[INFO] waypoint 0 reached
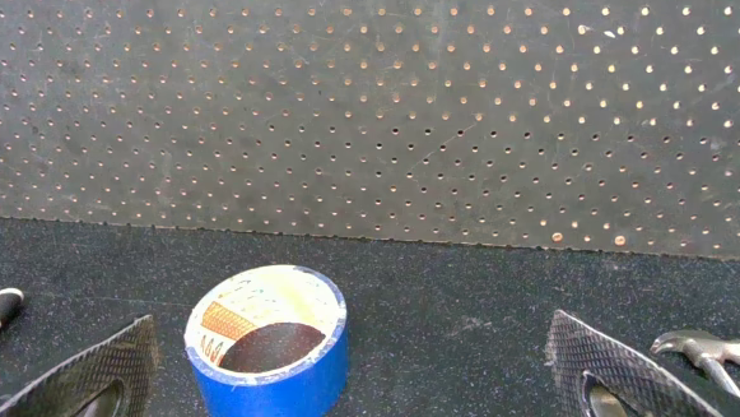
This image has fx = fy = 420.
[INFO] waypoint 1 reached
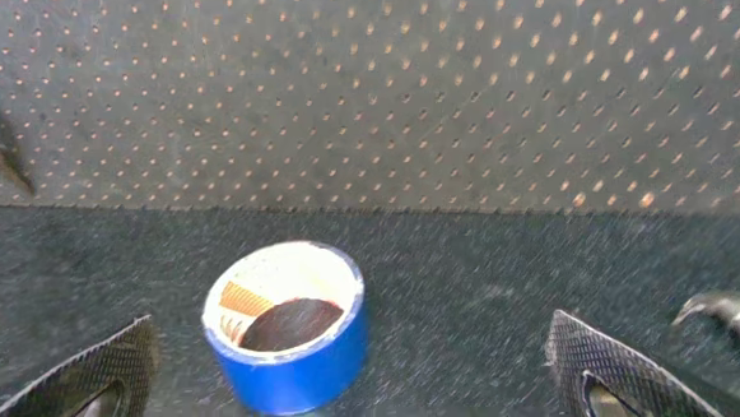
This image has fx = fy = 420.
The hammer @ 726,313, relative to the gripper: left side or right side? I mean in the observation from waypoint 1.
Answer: Right
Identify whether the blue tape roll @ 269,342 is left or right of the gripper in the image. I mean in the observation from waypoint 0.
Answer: Left
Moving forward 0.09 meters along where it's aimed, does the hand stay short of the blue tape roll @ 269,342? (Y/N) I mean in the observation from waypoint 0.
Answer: Y
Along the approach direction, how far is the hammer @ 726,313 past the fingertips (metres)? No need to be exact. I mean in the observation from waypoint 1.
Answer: About 0.12 meters
